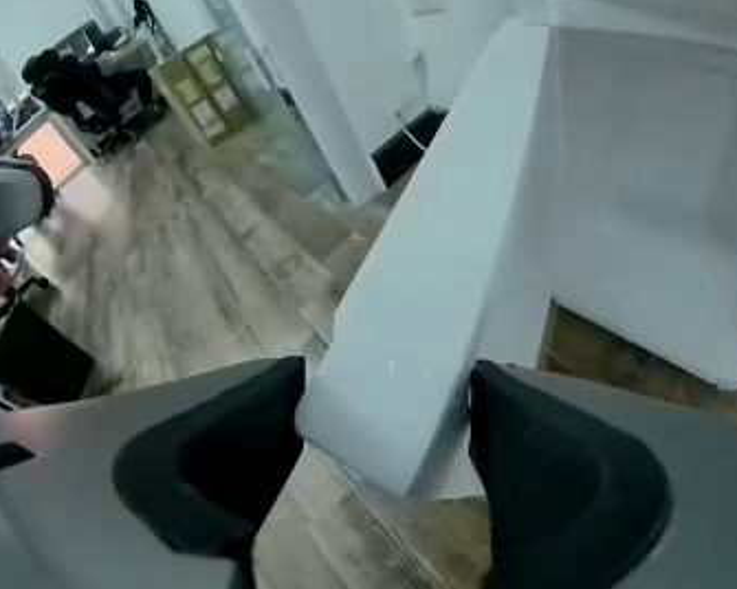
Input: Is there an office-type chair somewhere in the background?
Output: Yes, there is a dark office chair at the upper left.
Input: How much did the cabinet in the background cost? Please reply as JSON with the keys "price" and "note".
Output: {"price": null, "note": "The photo doesn't show what the cabinet cost."}
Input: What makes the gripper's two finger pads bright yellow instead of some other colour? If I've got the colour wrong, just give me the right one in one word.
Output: Black
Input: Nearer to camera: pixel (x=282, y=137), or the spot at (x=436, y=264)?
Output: the spot at (x=436, y=264)
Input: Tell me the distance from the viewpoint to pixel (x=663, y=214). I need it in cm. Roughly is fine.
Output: about 22 cm
